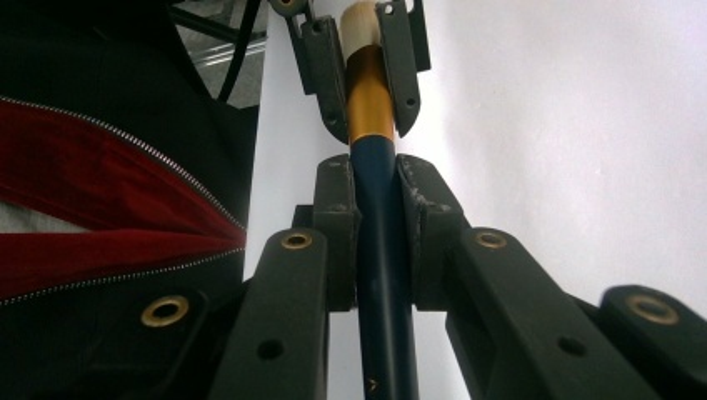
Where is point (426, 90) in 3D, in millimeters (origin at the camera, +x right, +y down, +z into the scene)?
(42, -63, 209)

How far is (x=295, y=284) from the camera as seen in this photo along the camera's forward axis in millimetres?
61

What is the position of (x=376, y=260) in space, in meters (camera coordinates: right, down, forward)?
(0.006, 0.015, 0.089)

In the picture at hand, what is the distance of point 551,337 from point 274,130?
0.681 ft

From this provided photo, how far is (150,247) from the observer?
0.22 metres

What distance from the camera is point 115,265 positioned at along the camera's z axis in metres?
0.20

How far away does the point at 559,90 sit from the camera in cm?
18.6

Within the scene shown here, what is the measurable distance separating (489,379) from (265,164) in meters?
0.19

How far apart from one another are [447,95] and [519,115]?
0.04 meters

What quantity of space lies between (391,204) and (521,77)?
0.14 metres

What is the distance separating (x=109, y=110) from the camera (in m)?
0.23

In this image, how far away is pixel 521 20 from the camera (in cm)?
20.8

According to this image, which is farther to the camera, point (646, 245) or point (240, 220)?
point (240, 220)

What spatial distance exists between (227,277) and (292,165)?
0.08 m

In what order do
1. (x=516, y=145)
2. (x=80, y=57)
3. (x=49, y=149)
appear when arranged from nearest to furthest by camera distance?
(x=516, y=145) → (x=49, y=149) → (x=80, y=57)

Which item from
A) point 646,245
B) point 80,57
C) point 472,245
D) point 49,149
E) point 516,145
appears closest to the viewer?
point 472,245

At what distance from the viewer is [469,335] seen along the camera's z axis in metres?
0.07

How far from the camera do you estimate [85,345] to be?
0.18 metres

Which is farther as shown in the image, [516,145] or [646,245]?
[516,145]

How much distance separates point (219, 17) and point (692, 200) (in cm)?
154.0

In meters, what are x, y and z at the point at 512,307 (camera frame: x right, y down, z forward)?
(0.024, 0.016, 0.055)

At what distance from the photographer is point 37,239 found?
17.8 cm

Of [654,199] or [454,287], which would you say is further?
[654,199]
